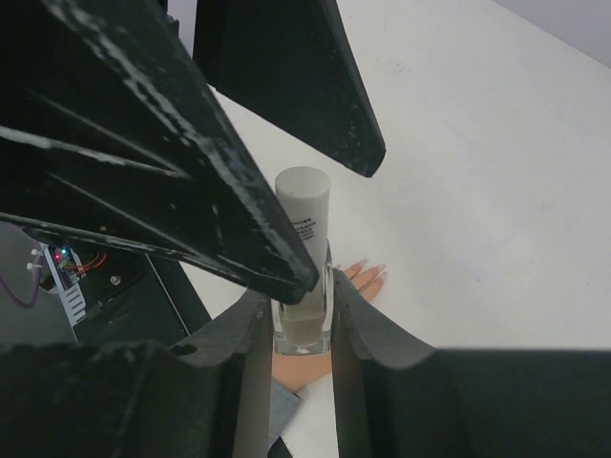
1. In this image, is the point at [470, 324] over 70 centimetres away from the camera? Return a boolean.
false
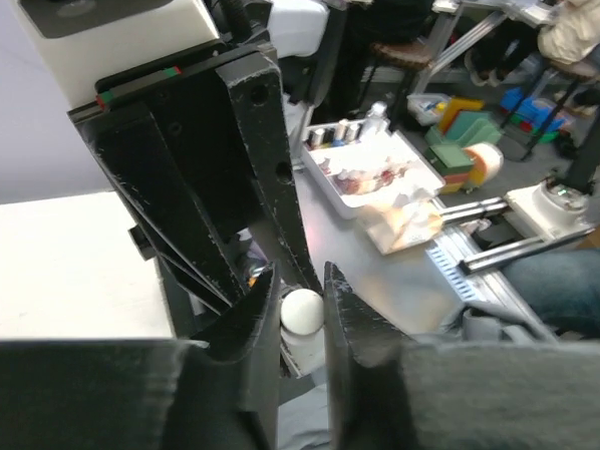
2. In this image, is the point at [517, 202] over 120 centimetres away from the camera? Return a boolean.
false
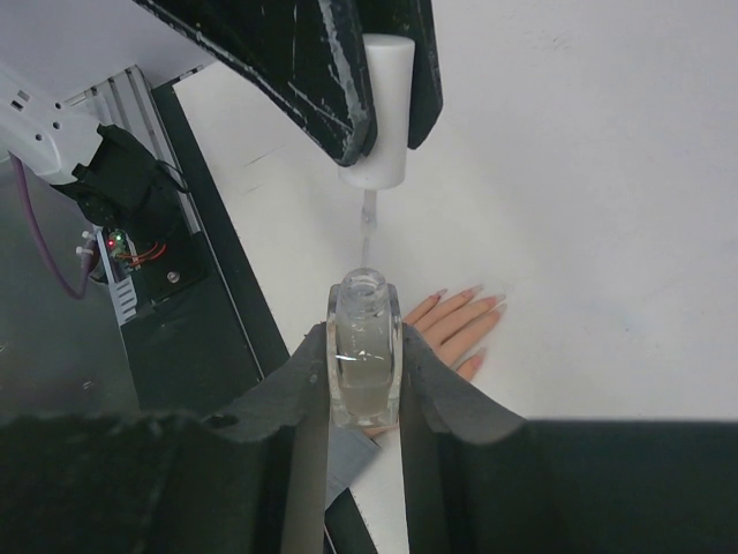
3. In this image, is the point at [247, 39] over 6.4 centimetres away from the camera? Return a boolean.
true
